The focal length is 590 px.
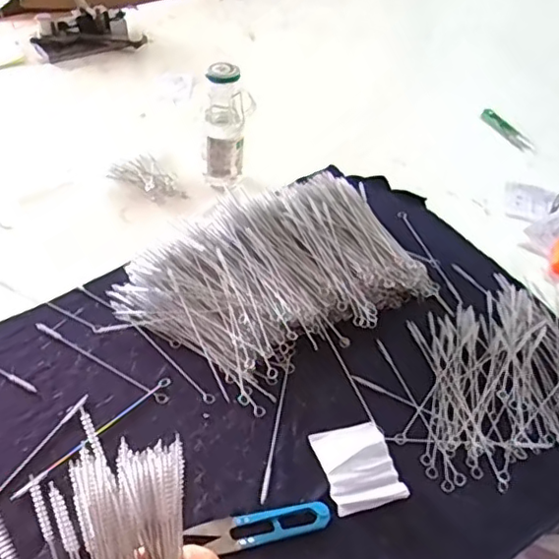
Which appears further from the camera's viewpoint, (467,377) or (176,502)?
(467,377)

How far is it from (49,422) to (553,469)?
45.7 cm

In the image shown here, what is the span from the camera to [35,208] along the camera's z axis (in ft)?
2.46

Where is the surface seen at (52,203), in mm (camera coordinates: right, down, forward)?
(-295, -99, 761)

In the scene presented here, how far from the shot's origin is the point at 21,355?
1.916 ft

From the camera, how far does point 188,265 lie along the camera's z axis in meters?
0.65

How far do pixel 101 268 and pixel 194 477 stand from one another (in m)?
0.27

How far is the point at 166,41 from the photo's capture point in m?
1.11

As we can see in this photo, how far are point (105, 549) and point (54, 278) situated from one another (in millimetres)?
410

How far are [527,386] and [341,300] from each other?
20.1 centimetres

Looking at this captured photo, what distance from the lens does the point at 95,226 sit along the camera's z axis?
0.74 meters

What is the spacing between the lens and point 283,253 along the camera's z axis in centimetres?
65.7

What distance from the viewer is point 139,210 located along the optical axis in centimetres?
76.4

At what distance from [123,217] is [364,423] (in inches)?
15.86

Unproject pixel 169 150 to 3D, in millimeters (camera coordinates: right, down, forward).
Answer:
(-158, -186, 850)

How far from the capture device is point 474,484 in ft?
1.73

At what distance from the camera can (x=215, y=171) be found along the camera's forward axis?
0.79 metres

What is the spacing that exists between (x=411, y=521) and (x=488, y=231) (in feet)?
1.37

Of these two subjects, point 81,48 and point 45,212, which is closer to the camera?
point 45,212

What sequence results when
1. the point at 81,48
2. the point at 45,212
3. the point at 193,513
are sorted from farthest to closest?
1. the point at 81,48
2. the point at 45,212
3. the point at 193,513

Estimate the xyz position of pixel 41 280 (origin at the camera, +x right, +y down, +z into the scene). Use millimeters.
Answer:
(-269, 2, 662)

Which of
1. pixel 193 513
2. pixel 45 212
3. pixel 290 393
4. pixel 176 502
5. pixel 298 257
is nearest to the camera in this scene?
pixel 176 502

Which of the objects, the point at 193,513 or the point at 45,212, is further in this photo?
the point at 45,212
